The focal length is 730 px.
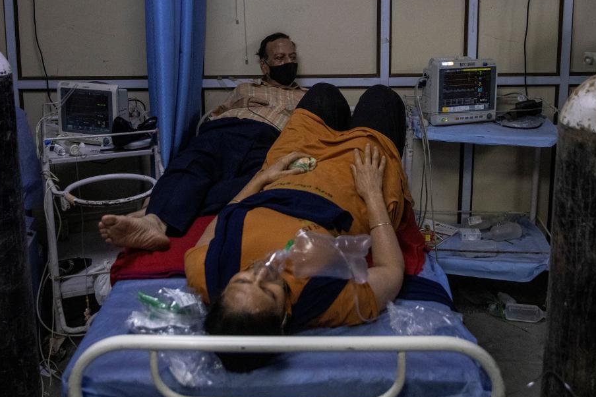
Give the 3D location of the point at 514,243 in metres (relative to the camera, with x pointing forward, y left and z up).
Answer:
(3.27, -0.97, -0.20)

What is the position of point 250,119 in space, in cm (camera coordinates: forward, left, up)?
(318, 21, 35)

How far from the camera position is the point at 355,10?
3513mm

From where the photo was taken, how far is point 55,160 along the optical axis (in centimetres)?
290

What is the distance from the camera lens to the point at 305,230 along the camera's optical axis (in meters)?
2.09

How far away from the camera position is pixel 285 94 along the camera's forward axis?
11.0 ft

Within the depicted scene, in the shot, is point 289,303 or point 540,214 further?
point 540,214

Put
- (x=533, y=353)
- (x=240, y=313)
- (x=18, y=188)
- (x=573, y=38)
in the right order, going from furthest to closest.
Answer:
(x=573, y=38) > (x=533, y=353) > (x=18, y=188) > (x=240, y=313)

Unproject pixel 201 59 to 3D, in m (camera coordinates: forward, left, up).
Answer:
(3.33, 0.44, 0.64)

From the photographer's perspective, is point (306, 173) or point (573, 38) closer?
point (306, 173)

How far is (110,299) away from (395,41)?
201 cm

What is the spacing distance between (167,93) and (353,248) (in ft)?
4.30

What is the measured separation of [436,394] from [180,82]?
186cm

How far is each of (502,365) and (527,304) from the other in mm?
572

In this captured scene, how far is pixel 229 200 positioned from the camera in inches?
109

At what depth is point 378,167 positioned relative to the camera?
97.5 inches

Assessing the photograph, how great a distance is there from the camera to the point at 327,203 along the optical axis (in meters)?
2.30

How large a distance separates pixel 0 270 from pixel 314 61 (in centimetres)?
194

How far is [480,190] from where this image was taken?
12.0 ft

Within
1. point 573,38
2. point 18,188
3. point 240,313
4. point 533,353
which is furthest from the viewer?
point 573,38

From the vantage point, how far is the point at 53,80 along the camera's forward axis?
358 centimetres

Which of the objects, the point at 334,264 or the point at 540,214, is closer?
the point at 334,264

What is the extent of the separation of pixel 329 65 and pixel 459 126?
77 centimetres
